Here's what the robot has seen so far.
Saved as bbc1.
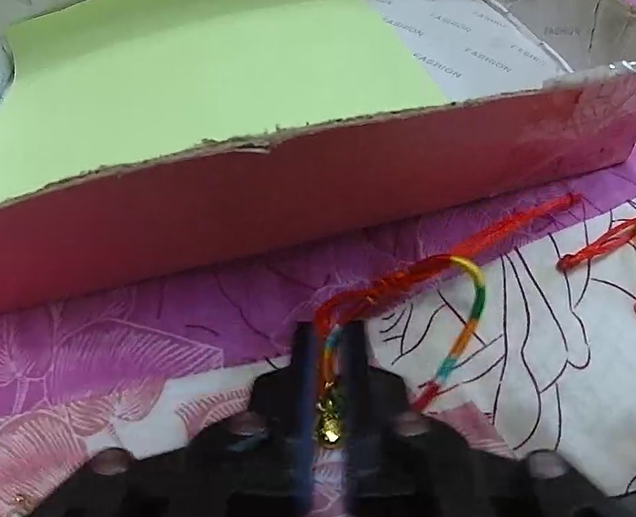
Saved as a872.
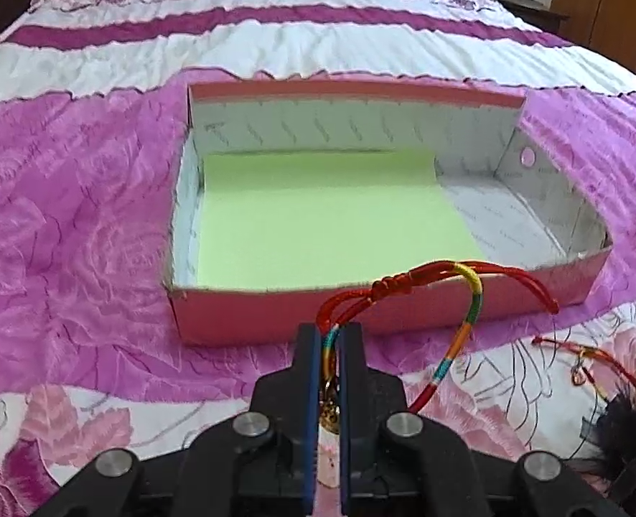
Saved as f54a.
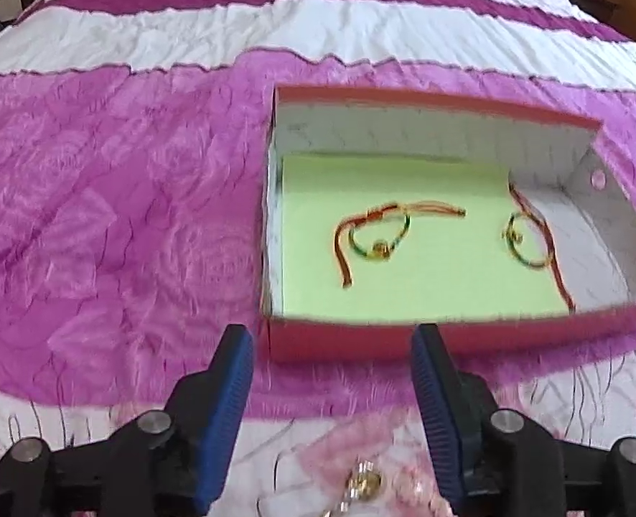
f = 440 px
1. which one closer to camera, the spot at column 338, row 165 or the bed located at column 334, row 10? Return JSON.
{"value": "spot at column 338, row 165"}
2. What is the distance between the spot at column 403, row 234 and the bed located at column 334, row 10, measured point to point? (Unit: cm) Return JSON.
{"value_cm": 48.4}
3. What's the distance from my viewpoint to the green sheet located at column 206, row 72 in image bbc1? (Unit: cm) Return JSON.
{"value_cm": 16.7}
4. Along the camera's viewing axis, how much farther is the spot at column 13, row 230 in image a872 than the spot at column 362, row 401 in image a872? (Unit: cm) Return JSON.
{"value_cm": 17.9}
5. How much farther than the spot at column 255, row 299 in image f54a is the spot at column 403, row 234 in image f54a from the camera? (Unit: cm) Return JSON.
{"value_cm": 4.4}
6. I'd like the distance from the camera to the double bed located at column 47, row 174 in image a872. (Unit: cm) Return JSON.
{"value_cm": 30.9}
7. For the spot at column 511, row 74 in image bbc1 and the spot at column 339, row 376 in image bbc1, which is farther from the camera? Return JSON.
{"value": "spot at column 511, row 74 in image bbc1"}
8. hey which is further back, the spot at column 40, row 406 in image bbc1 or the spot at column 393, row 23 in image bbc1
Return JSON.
{"value": "spot at column 393, row 23 in image bbc1"}
